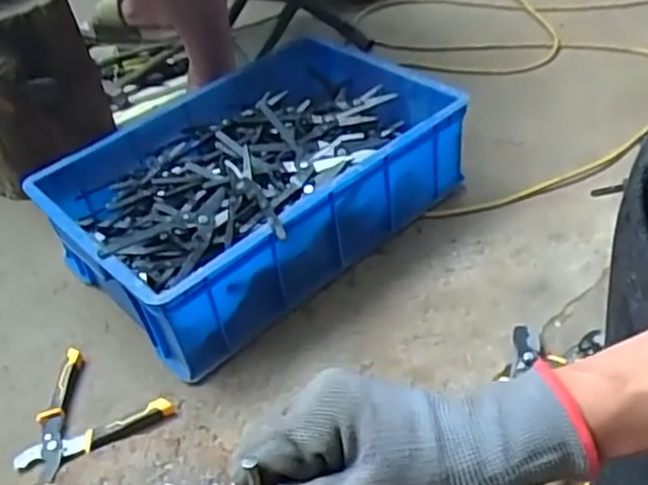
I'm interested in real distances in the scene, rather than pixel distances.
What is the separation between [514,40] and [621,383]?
1125 mm

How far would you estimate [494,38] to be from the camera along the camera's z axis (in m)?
1.312

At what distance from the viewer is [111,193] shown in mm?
970

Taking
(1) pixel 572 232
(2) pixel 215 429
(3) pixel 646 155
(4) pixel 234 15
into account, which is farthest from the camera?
(4) pixel 234 15

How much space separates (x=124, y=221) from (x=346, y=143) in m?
0.312

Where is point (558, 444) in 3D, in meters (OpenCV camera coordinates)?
(0.094, 0.081, 0.279)

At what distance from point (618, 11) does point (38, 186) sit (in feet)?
3.537

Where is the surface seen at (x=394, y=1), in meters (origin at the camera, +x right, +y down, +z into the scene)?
(0.145, -0.500, 1.450)

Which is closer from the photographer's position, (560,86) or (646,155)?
(646,155)

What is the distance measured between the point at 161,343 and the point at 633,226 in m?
0.601

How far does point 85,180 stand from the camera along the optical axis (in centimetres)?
94.9

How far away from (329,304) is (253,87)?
38.2 cm

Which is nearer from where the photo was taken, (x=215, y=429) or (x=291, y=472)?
(x=291, y=472)

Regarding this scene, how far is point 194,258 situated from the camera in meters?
0.824

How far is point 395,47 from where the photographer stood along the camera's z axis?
1327 mm

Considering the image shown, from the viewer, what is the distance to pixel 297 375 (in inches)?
31.67

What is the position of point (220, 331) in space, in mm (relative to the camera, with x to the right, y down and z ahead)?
(-121, 104, 815)

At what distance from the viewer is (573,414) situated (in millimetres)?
280

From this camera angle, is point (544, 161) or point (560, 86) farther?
point (560, 86)

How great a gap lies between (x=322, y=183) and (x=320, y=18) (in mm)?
613

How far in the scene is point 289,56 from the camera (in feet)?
3.528

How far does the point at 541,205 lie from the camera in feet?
3.258

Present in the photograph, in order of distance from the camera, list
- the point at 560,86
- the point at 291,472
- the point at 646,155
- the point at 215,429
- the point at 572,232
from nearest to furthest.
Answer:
1. the point at 291,472
2. the point at 646,155
3. the point at 215,429
4. the point at 572,232
5. the point at 560,86
